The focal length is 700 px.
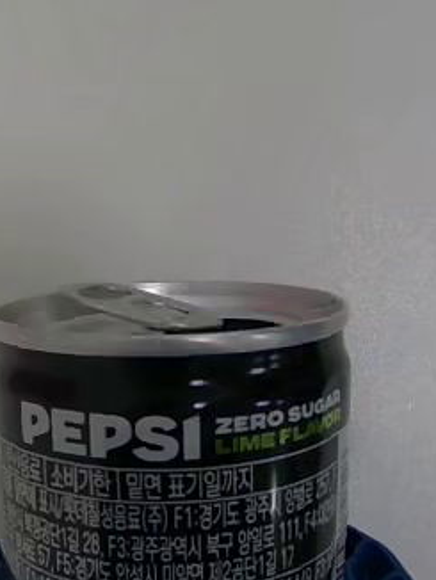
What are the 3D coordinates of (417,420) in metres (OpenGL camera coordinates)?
(0.041, -0.027, -0.144)

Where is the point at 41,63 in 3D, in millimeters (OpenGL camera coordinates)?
(-39, 50, -153)

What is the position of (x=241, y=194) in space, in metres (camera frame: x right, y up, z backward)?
(0.005, 0.020, -0.147)

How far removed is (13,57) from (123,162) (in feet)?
0.12

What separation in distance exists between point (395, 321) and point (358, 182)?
0.03 m

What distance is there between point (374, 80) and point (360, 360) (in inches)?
2.27

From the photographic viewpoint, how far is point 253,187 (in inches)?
5.80

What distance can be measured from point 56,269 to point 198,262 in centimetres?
3.1

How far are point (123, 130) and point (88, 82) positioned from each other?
0.01 m

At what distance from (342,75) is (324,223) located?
3.1 centimetres

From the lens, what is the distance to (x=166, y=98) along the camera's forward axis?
0.15 m

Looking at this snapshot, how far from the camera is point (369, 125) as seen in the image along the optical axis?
14.6 centimetres

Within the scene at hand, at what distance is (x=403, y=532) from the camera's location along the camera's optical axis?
0.14m

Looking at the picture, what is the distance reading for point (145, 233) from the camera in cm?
14.8

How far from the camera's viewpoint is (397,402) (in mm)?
145

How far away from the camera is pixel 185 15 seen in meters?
0.15

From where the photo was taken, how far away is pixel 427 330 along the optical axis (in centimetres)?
14.5

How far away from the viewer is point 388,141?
0.15 m
